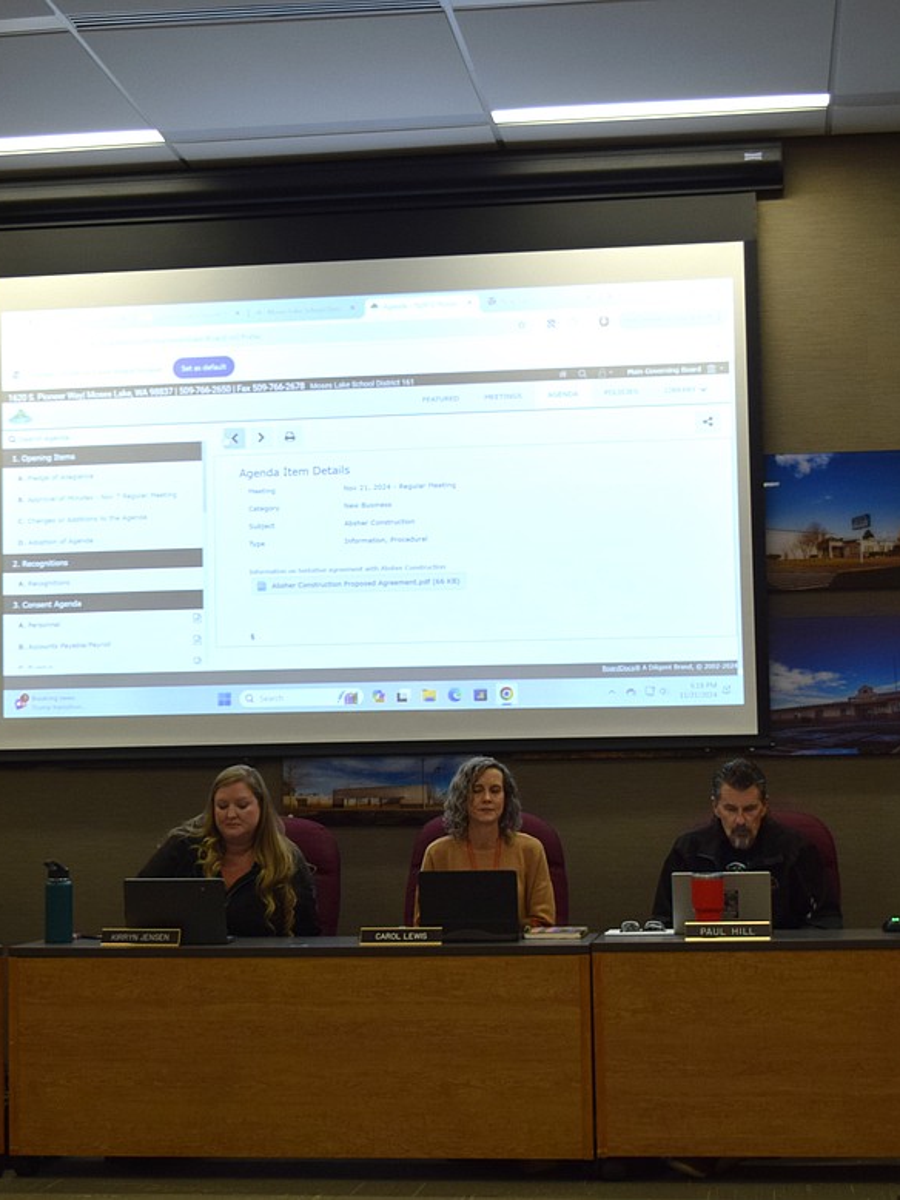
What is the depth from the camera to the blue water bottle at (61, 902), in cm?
468.4
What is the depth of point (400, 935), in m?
4.46
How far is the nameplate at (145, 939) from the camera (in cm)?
456.6
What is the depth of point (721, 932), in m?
4.37
